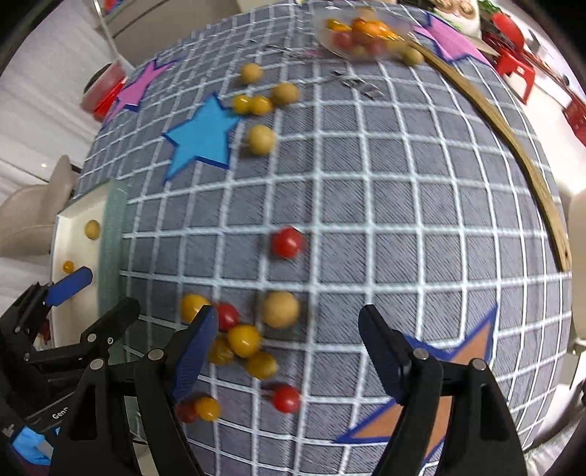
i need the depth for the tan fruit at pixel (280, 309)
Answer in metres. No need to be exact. About 0.14 metres.
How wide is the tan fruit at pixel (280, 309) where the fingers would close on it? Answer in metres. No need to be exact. About 0.03 metres.
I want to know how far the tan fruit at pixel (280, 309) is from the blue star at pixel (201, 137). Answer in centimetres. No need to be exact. About 20 centimetres.
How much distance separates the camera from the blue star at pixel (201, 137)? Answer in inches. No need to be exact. About 8 inches.
